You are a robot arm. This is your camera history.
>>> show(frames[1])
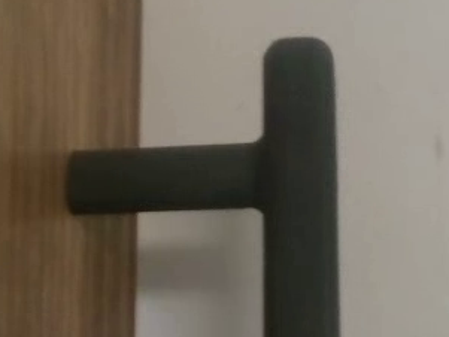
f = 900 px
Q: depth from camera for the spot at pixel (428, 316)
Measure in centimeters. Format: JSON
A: {"answer_cm": 23.2}
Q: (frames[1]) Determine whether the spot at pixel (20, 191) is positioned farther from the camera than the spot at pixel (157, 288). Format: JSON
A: {"answer": false}
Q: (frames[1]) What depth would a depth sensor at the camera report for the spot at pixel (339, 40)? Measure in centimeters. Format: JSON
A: {"answer_cm": 25.6}
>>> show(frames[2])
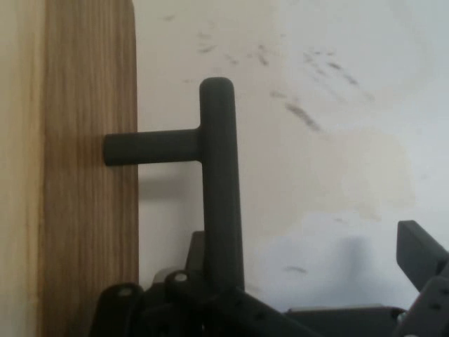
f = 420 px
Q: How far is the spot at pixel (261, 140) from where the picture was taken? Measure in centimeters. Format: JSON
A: {"answer_cm": 24.4}
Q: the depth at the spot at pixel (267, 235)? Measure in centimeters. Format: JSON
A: {"answer_cm": 23.5}
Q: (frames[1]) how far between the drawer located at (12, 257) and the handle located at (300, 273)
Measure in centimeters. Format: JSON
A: {"answer_cm": 5.5}
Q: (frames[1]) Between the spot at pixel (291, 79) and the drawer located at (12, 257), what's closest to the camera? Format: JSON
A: {"answer": "drawer located at (12, 257)"}
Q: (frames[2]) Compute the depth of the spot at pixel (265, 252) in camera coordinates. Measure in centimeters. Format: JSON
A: {"answer_cm": 23.4}
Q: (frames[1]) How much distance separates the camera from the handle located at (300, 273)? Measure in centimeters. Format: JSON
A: {"answer_cm": 17.4}
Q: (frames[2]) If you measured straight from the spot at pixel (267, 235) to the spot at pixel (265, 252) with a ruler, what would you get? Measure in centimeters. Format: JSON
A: {"answer_cm": 0.9}
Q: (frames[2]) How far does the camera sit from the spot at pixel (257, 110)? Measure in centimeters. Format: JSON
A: {"answer_cm": 24.7}
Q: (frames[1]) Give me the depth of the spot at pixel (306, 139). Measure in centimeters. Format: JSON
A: {"answer_cm": 18.3}
